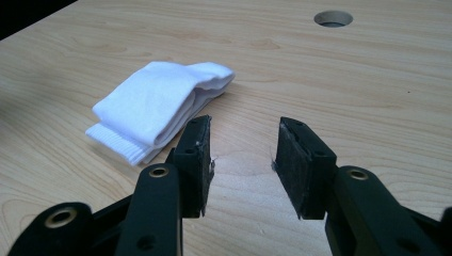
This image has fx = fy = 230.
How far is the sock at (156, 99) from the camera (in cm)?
21.1
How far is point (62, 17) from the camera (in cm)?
47.4
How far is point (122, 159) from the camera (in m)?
0.207
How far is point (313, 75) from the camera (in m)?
0.244
